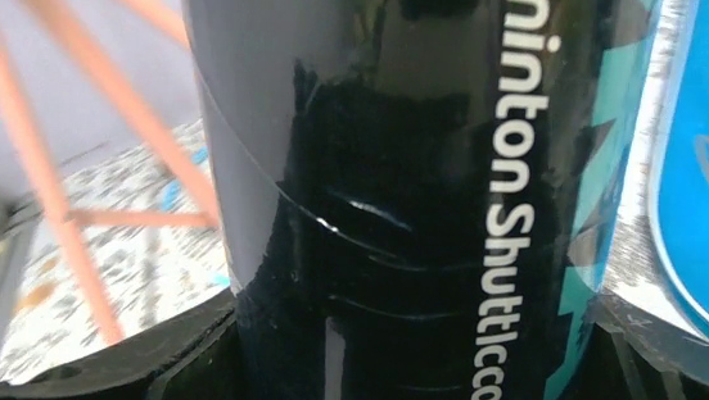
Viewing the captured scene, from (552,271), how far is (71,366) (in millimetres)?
68

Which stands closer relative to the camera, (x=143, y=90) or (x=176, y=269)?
(x=176, y=269)

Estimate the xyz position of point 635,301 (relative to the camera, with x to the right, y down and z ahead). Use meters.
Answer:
(0.179, 0.065, 0.330)

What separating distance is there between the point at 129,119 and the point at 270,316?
14.39 inches

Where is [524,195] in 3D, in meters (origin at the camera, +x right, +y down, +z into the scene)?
(0.021, -0.001, 0.065)

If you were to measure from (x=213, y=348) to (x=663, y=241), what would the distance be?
0.32 metres

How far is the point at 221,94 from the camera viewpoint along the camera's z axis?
0.07 meters

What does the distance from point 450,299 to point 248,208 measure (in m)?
0.03

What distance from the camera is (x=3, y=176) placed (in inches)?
28.55

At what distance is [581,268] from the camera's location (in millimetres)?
75

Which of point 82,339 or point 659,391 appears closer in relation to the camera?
point 659,391

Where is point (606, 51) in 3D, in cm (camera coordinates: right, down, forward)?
(2.9, -1.7, 6.0)

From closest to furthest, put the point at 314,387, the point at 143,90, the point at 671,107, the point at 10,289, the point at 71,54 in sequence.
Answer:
1. the point at 314,387
2. the point at 71,54
3. the point at 671,107
4. the point at 10,289
5. the point at 143,90

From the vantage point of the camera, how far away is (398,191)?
0.06 meters

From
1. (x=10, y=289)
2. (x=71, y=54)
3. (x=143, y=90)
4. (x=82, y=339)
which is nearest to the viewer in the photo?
(x=71, y=54)

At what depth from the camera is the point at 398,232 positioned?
0.07m

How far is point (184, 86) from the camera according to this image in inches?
27.14

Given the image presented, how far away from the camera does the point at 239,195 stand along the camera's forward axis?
79 millimetres

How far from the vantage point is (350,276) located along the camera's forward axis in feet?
0.23

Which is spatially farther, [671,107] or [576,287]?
[671,107]

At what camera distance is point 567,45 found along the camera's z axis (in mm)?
57

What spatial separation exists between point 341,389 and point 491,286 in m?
0.03

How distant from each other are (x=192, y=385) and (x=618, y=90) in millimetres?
76
